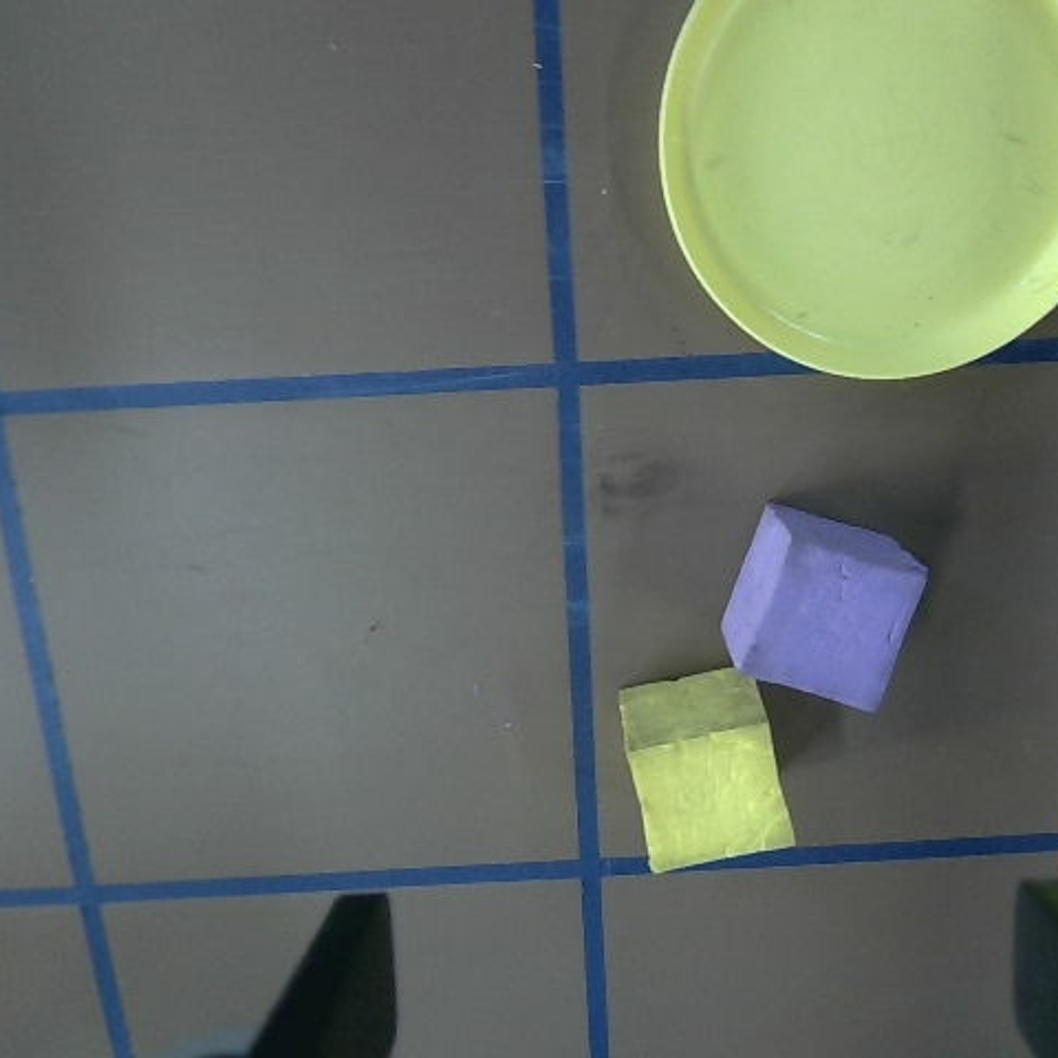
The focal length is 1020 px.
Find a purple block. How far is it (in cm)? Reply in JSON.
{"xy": [827, 594], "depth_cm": 39.6}
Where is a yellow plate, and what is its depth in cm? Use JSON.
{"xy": [895, 175], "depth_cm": 40.9}
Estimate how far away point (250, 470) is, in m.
0.44
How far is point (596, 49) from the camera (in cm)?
39.6
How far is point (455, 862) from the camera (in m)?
0.49
